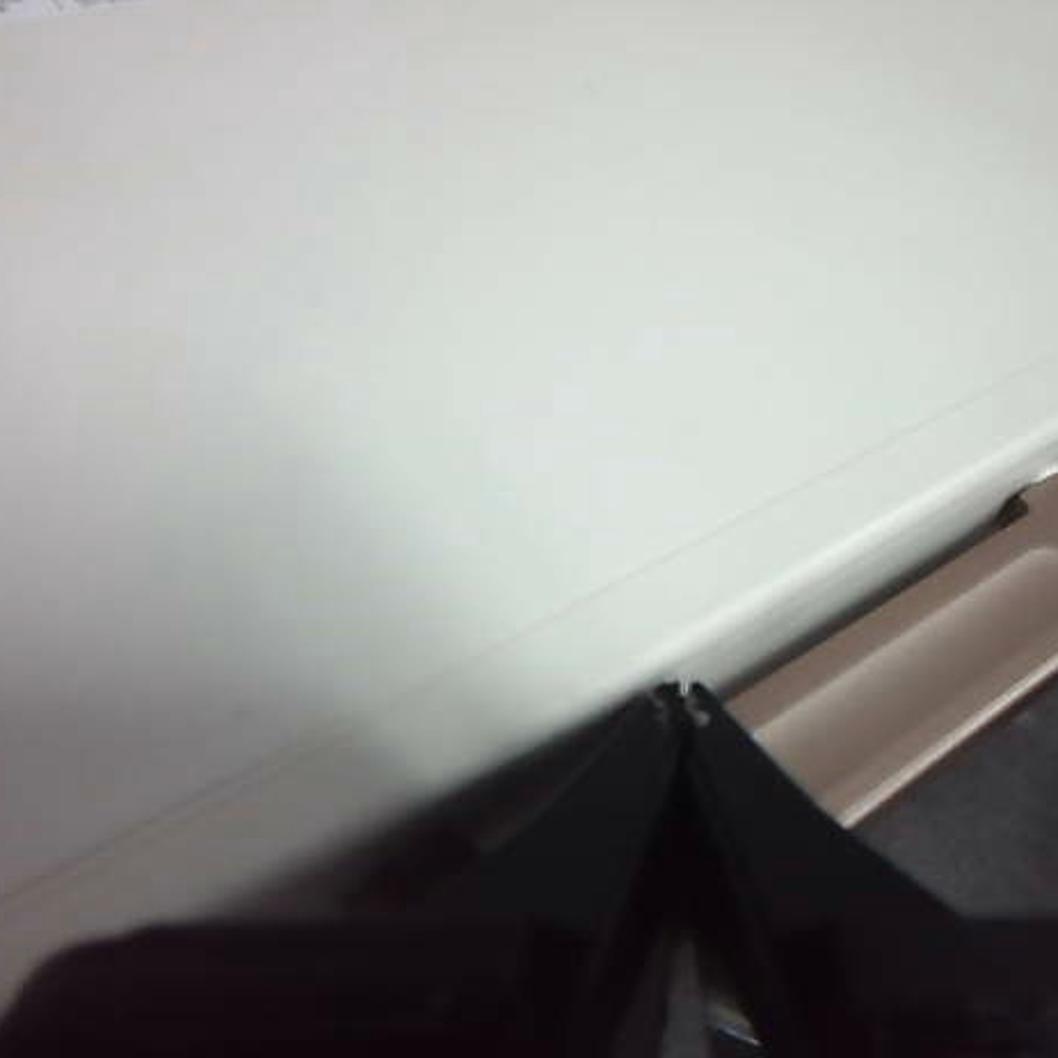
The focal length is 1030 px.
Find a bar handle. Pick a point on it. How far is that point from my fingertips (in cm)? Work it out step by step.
Where the fingertips would meet: at (687, 760), depth: about 12.3 cm
Bar handle: at (958, 659), depth: about 15.8 cm
Ahead = object depth - fingertip depth = 15.8 - 12.3 = 3.5 cm
Right of the fingertips: about 4.1 cm
Down from the fingertips: about -0.7 cm
Total distance = sqrt(ahead^2 + right^2 + down^2) = sqrt(3.5^2 + 4.1^2 + (-0.7)^2) = 5.4 cm
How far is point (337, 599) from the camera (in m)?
0.135
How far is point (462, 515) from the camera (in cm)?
14.7
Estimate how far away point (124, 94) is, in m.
0.208
